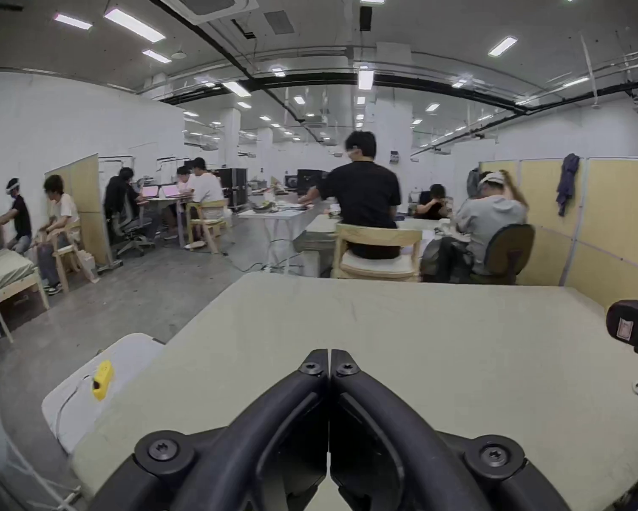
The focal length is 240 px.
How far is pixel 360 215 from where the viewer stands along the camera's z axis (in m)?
1.42

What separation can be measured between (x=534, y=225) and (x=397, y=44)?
6574 mm

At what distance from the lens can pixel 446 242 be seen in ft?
5.84

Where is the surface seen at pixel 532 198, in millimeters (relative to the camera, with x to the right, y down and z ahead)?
(2115, -544, 1732)

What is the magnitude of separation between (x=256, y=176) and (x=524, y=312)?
8.39 meters

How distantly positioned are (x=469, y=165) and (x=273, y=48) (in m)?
6.61

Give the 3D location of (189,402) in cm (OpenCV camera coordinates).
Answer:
(-30.7, 34.7, 45.2)

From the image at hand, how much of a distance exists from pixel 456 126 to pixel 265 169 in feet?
22.41

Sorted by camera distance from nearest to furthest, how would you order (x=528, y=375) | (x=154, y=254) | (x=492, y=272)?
(x=528, y=375) < (x=492, y=272) < (x=154, y=254)

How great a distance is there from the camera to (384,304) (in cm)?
93.0

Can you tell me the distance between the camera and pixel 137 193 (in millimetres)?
2697

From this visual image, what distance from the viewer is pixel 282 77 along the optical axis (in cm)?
519.7

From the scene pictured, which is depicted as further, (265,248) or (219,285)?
(265,248)

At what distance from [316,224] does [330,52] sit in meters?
5.38

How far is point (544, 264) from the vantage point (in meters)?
1.53

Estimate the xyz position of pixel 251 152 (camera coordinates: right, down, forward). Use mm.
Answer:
(-2430, -3610, 7857)

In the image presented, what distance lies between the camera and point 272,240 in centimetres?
209.3

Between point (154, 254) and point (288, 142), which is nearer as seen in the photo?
point (154, 254)

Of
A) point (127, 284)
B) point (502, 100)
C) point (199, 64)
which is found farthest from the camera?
point (199, 64)

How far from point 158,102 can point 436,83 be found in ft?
22.96

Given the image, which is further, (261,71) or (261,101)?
(261,101)

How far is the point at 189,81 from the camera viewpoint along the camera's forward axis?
18.209 ft

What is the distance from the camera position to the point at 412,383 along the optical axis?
53.5 cm
